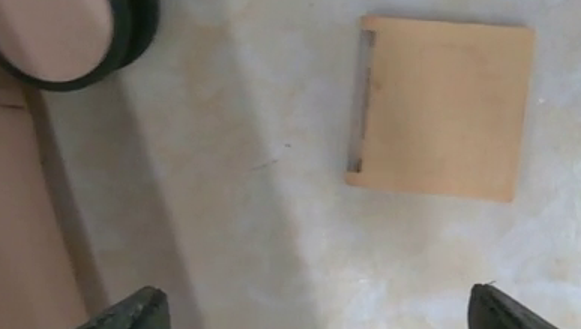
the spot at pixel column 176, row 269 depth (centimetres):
29.5
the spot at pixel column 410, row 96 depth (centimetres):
26.1
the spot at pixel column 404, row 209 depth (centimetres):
26.9
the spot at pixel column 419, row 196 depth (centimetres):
26.7
